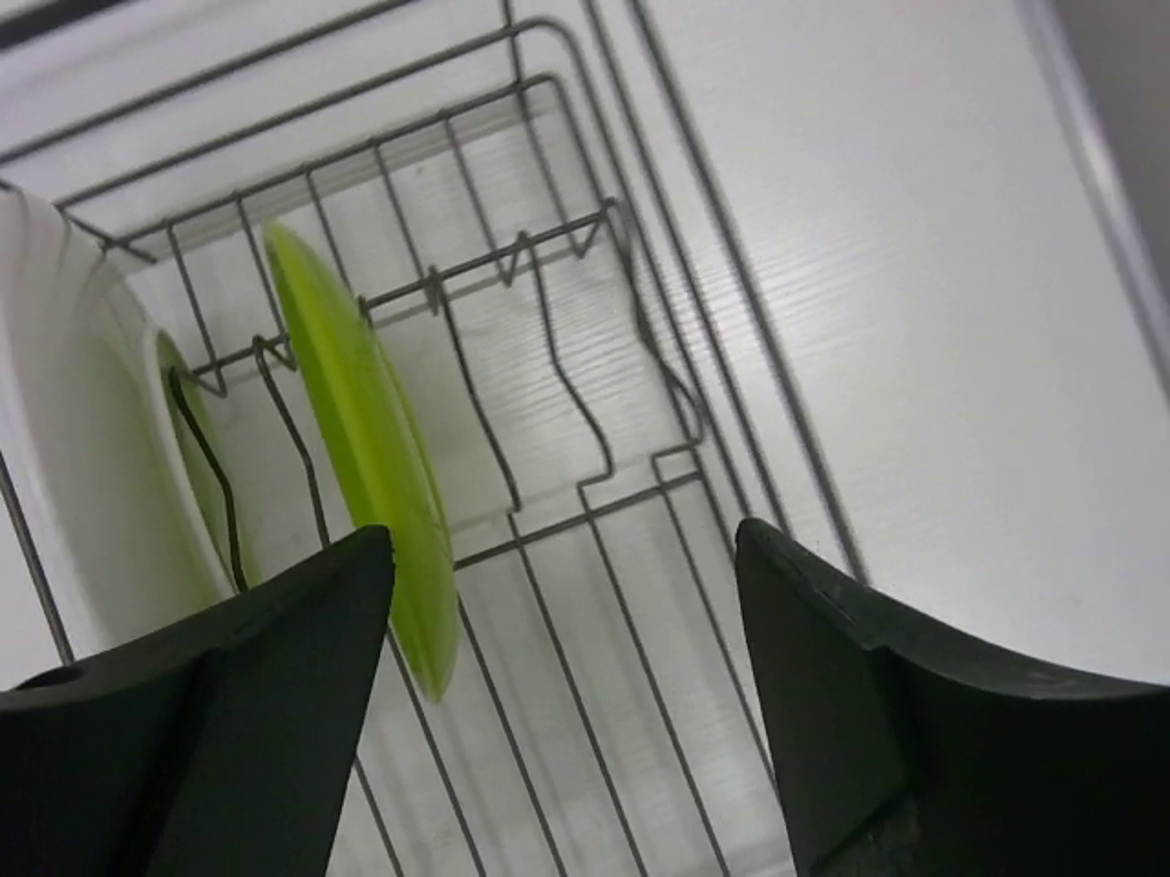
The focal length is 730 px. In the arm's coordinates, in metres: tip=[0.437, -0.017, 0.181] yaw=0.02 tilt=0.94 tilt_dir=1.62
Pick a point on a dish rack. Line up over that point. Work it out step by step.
Dish rack: at (534, 300)
Going straight down, the gripper lands at: (593, 512)
Offset right in the picture: about -0.023 m
Offset up in the picture: about 0.089 m
Picture right, in the arm's axes = (cos(yaw), sin(yaw)) = (cos(0.02), sin(0.02)) = (1.000, 0.020)
Picture up, in the arm's axes = (-sin(yaw), cos(yaw)) = (-0.020, 1.000)
Move = offset right * picture right + offset up * picture up = -0.023 * (1.000, 0.020) + 0.089 * (-0.020, 1.000) = (-0.025, 0.089) m
Target = tip + move = (0.437, -0.017) + (-0.025, 0.089) = (0.412, 0.072) m
Distance to move = sqrt((-0.025)^2 + 0.089^2) = 0.092 m
Lined up before moving (within 0.02 m)? 0.092 >= 0.02, so no
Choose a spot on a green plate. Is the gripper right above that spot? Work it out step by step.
Green plate: at (359, 402)
Going straight down, the gripper lands at: (593, 512)
Offset right in the picture: about -0.048 m
Offset up in the picture: about 0.030 m
Picture right, in the arm's axes = (cos(yaw), sin(yaw)) = (cos(0.02), sin(0.02)) = (1.000, 0.020)
Picture up, in the arm's axes = (-sin(yaw), cos(yaw)) = (-0.020, 1.000)
Move = offset right * picture right + offset up * picture up = -0.048 * (1.000, 0.020) + 0.030 * (-0.020, 1.000) = (-0.049, 0.029) m
Target = tip + move = (0.437, -0.017) + (-0.049, 0.029) = (0.388, 0.012) m
Distance to move = sqrt((-0.049)^2 + 0.029^2) = 0.057 m
Lined up (within 0.02 m)? 0.057 >= 0.02, so no
